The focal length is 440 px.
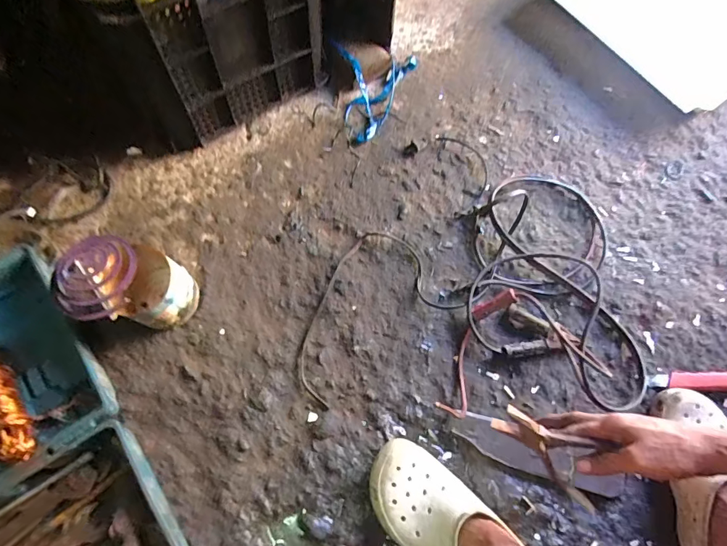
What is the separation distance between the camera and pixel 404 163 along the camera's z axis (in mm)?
795

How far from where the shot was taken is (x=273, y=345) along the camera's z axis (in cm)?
68.1

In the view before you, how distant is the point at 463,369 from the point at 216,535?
16.39 inches

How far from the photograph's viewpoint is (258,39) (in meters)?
0.70

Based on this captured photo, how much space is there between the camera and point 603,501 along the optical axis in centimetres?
59.7

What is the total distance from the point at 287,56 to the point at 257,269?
36.9 centimetres

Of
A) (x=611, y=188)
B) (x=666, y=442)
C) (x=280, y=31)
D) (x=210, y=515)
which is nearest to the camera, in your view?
(x=666, y=442)

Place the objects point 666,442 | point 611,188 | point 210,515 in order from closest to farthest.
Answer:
point 666,442 < point 210,515 < point 611,188

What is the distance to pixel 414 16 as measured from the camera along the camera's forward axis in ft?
3.03

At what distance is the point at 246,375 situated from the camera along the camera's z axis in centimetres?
66.3

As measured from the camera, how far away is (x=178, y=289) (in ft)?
2.11

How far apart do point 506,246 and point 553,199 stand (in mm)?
135

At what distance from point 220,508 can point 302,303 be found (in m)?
0.31

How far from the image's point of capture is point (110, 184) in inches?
29.67

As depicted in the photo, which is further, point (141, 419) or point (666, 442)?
point (141, 419)

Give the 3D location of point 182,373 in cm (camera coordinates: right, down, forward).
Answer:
(-27.1, 15.0, 65.4)

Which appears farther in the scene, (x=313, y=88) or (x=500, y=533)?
(x=313, y=88)

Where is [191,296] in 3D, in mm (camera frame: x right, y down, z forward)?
(-259, 36, 654)

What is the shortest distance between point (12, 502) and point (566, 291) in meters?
0.85

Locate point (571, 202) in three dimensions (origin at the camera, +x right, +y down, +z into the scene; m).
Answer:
(0.369, -0.124, 0.773)

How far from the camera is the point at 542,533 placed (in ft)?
1.93

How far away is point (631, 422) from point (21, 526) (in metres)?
0.74

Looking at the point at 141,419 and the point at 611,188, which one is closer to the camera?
the point at 141,419
